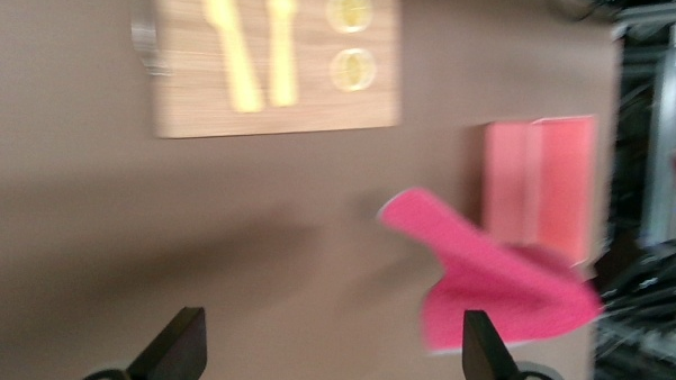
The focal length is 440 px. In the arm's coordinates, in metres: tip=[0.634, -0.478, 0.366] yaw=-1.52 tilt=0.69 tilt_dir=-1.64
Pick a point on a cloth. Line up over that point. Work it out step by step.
Cloth: at (484, 278)
Going straight down, the gripper lands at: (123, 172)
Offset right in the picture ≈ 0.285 m
Offset up in the picture ≈ -0.123 m
Picture right, in the arm's axes = (cos(yaw), sin(yaw)) = (cos(-1.52), sin(-1.52)) = (0.051, -0.999)
Picture up, in the arm's axes = (-sin(yaw), cos(yaw)) = (0.999, 0.051)
Move = offset right × picture right + offset up × picture up = 0.285 × (0.051, -0.999) + (-0.123) × (0.999, 0.051) = (-0.108, -0.291) m
Target = tip + move = (0.634, -0.478) + (-0.108, -0.291) = (0.526, -0.769) m
Length of the move = √((-0.108)² + (-0.291)²) = 0.310 m
Lined up before the move (within 0.02 m)? 0.310 ≥ 0.02, so no
